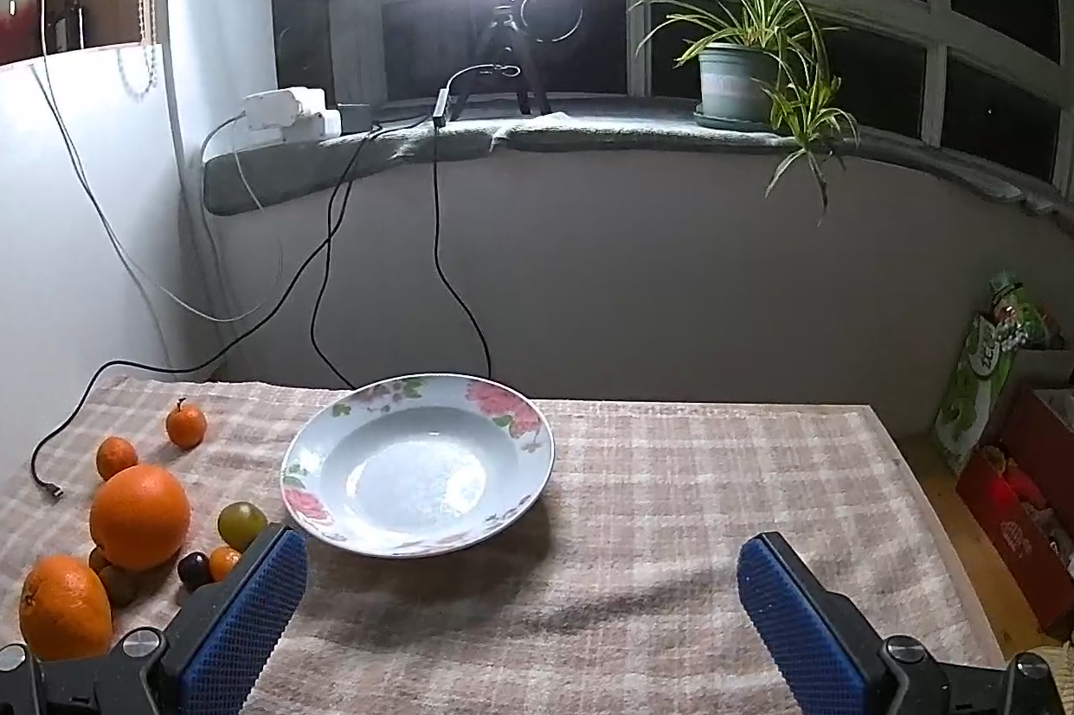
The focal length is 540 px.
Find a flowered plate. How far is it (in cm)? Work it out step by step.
Pixel: (411, 466)
Endpoints: (281, 487), (553, 444)
Span in pixels = √((553 − 281)² + (487 − 444)²) = 275 px
True span ≈ 17.6 cm
Depth = focal length × true span ÷ span in pixels = 540 × 17.6 ÷ 275 = 34.6 cm
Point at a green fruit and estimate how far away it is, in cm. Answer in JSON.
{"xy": [243, 521], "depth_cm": 29.1}
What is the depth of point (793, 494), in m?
0.328
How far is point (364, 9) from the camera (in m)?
1.090
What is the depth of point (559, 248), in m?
0.640
